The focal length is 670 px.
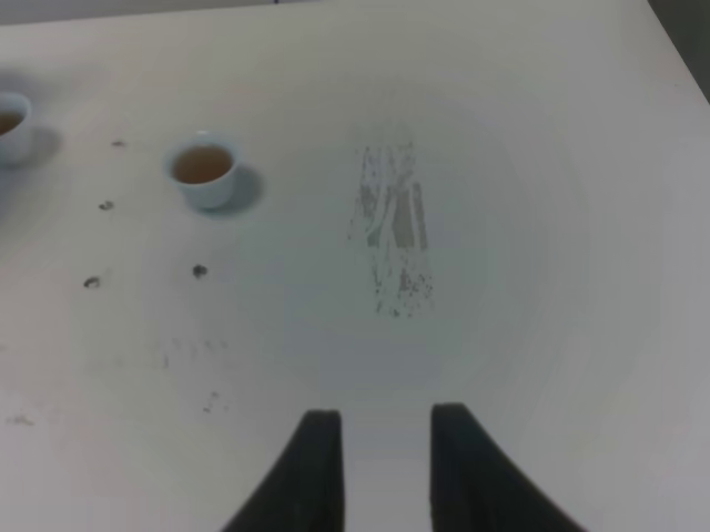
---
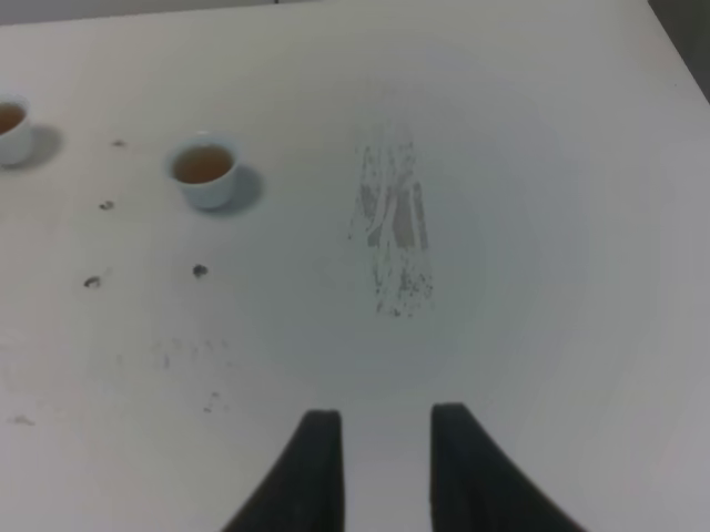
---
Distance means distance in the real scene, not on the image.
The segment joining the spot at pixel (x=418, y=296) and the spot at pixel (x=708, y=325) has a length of 17.9 cm.
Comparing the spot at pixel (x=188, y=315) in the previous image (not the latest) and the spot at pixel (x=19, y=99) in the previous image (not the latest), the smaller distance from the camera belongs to the spot at pixel (x=188, y=315) in the previous image (not the latest).
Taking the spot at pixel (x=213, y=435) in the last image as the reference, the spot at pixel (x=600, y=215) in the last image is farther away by 9.4 cm.
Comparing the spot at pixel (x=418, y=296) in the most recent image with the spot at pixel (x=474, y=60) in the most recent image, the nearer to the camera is the spot at pixel (x=418, y=296) in the most recent image.
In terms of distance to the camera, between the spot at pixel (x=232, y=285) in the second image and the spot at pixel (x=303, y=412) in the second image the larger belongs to the spot at pixel (x=232, y=285) in the second image.
